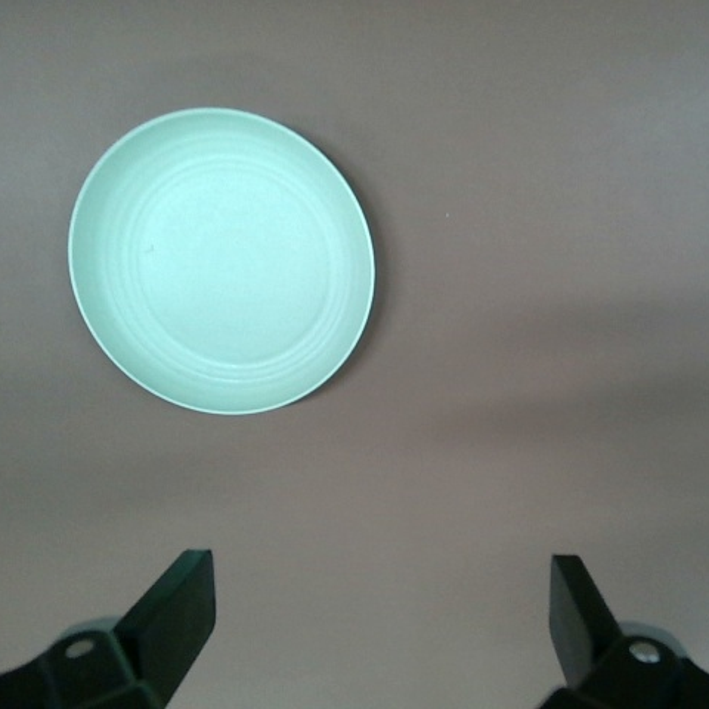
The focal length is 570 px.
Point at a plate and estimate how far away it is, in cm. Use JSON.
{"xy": [222, 262], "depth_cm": 44.5}
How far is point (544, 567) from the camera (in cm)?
51.5
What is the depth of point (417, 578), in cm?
51.4
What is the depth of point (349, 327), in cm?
44.6
